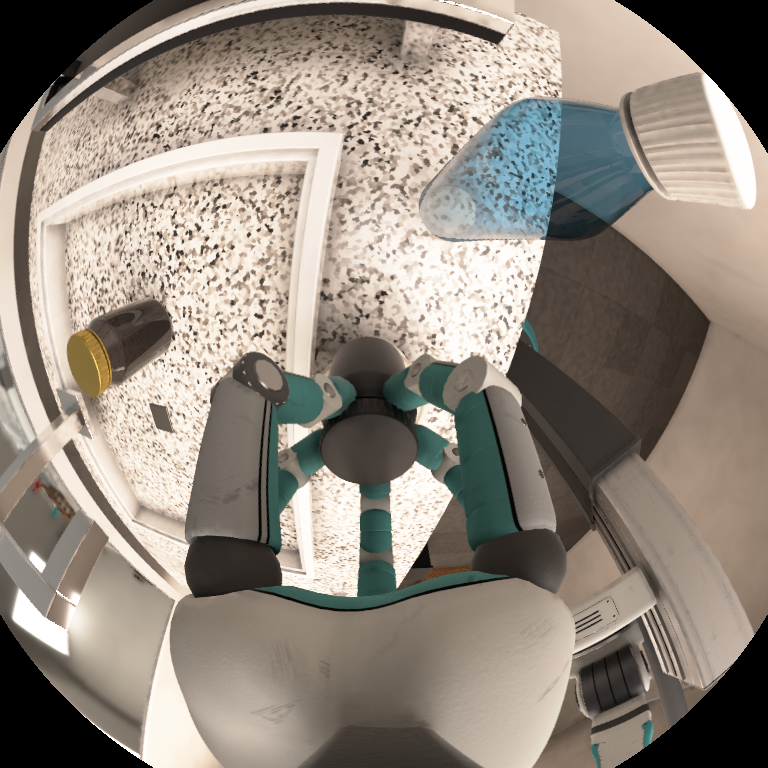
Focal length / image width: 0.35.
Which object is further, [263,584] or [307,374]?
[307,374]

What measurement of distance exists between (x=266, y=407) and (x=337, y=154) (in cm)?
17.5

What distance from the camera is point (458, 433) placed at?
6.5cm

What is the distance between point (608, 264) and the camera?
3.271ft

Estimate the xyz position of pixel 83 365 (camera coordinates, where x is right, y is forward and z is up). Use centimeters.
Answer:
(-25.1, 12.3, 1.5)

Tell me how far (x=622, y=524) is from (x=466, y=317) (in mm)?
416

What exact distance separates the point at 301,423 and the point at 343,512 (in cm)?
32.7

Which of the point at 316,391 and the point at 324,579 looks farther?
the point at 324,579

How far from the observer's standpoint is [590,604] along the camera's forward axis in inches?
8.41

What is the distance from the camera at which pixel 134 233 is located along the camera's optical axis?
6.66 inches

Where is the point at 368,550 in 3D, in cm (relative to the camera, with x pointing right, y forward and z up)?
(-0.8, 12.2, -8.6)

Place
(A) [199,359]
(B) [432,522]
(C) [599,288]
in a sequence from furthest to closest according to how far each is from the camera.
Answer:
(C) [599,288] → (B) [432,522] → (A) [199,359]

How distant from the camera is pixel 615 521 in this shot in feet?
0.973

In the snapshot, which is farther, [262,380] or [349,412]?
[349,412]

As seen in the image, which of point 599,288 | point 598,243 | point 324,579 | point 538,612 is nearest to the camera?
point 538,612

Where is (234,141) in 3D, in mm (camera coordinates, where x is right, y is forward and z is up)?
(-109, 117, 176)

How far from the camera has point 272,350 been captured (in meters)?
0.246

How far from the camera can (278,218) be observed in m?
0.189

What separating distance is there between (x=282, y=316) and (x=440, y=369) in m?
0.189

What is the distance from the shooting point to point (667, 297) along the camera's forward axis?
105.7 cm

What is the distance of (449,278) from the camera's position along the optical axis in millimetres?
222

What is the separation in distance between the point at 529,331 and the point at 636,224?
0.855 m

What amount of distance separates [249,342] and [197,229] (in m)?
0.128
